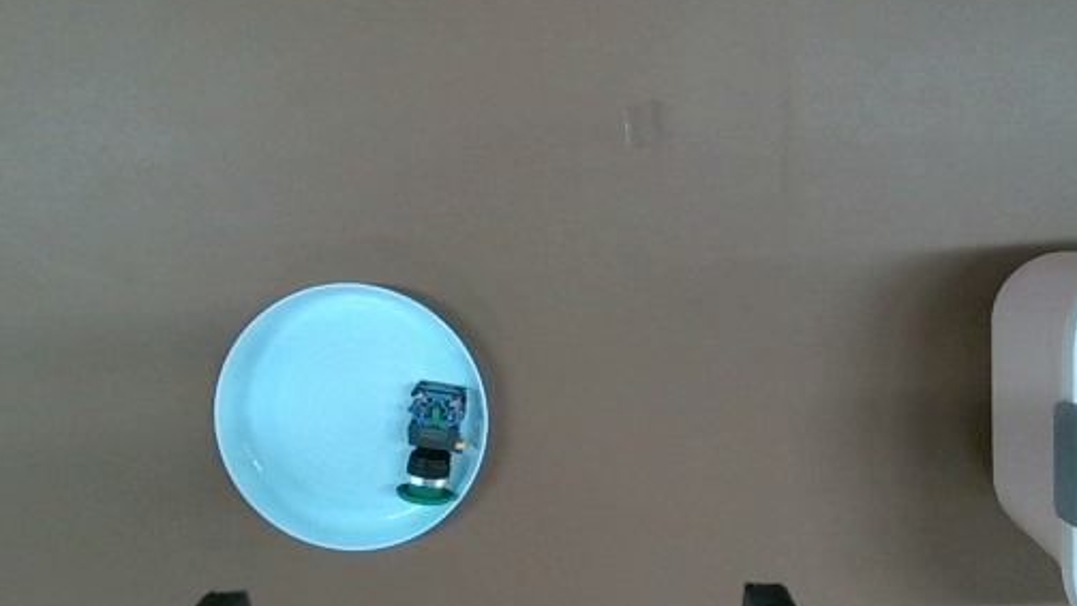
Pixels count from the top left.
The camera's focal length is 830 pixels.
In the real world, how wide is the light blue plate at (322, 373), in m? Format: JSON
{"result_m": 0.185}

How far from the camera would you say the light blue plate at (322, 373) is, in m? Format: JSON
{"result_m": 0.572}

